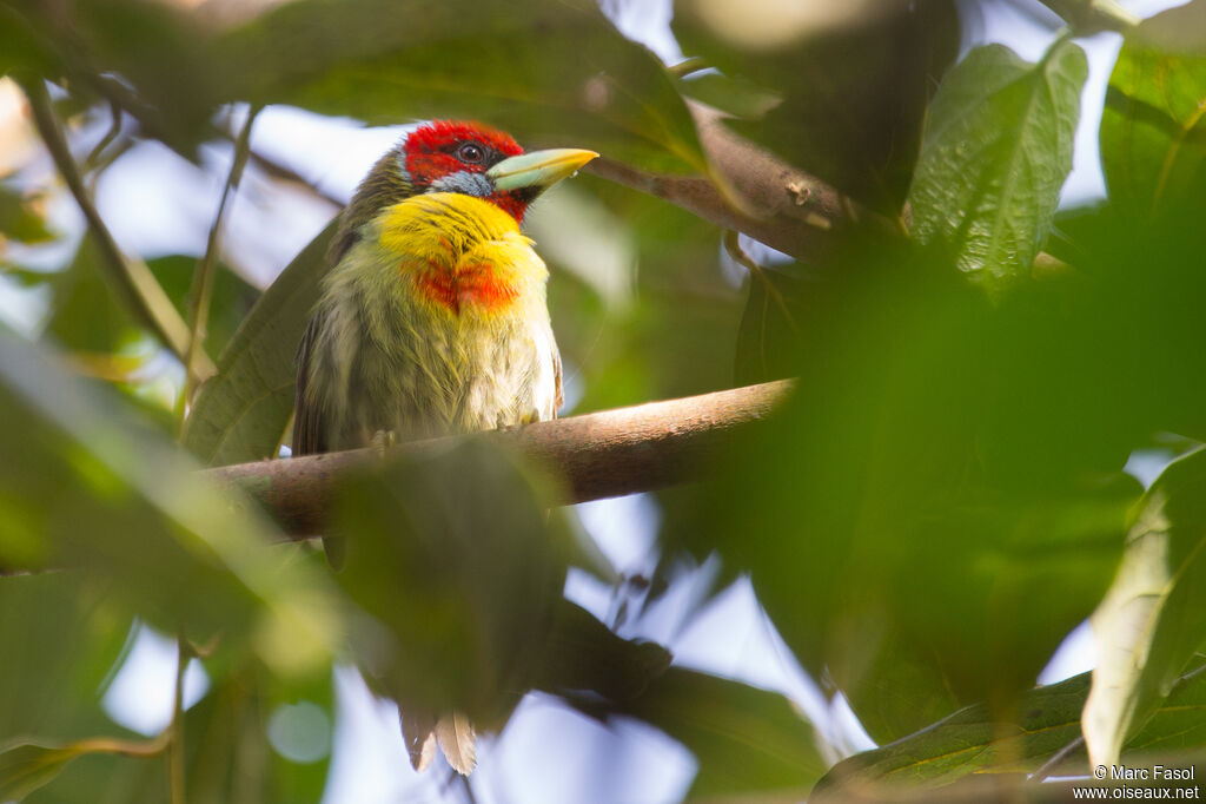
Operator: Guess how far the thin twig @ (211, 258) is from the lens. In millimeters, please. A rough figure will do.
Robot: The camera is 381 millimeters from the thin twig @ (211, 258).
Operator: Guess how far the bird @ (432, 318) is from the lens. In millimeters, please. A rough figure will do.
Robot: The camera is 470 millimeters from the bird @ (432, 318).
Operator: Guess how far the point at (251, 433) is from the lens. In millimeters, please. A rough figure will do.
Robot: The camera is 414 millimeters from the point at (251, 433).
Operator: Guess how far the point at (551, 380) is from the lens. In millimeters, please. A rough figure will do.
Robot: The camera is 481 millimeters from the point at (551, 380).
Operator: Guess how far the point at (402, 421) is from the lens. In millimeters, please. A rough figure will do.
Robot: The camera is 478 millimeters from the point at (402, 421).
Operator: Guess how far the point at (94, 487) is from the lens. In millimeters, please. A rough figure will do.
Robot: The camera is 200 millimeters from the point at (94, 487).
